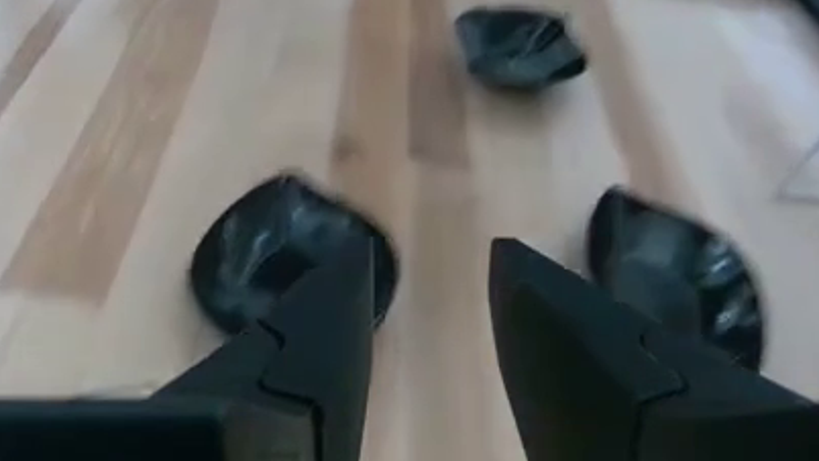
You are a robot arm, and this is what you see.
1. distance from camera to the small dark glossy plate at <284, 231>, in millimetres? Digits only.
302
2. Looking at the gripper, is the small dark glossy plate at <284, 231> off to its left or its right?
left
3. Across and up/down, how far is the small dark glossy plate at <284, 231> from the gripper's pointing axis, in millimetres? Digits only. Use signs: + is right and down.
(-49, 85)
